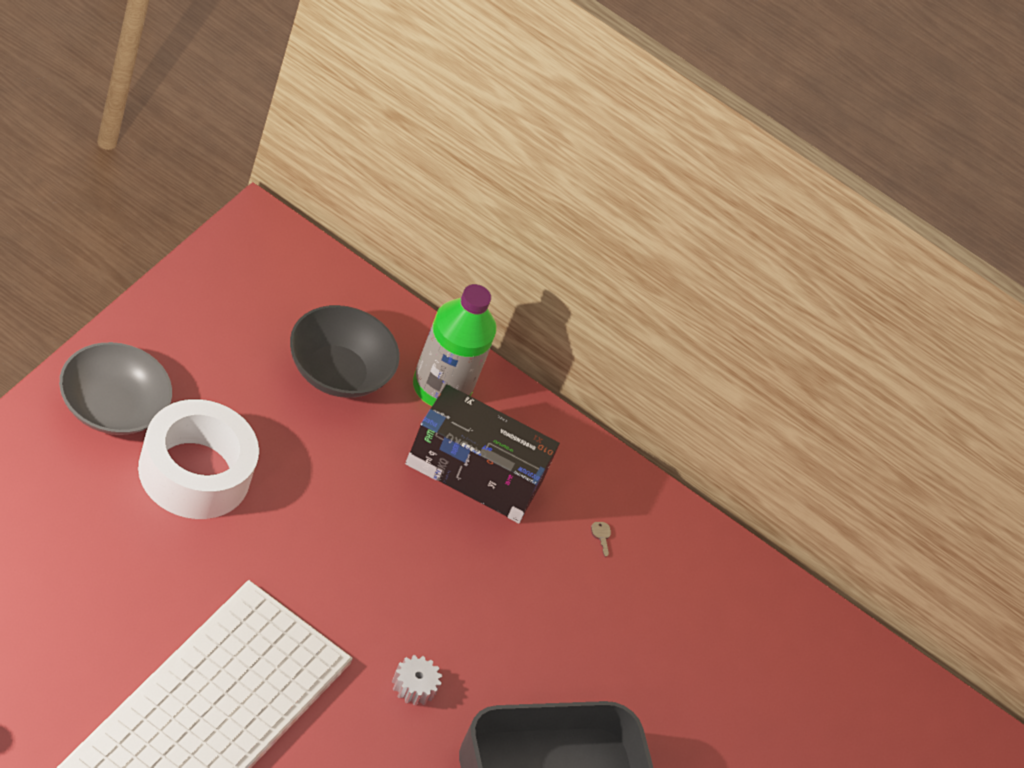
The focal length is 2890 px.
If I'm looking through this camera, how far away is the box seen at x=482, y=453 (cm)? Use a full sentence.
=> The camera's distance to the box seen at x=482, y=453 comes out to 295 cm.
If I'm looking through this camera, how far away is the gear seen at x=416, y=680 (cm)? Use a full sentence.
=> The camera's distance to the gear seen at x=416, y=680 comes out to 282 cm.
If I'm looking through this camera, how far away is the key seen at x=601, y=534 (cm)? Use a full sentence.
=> The camera's distance to the key seen at x=601, y=534 comes out to 301 cm.
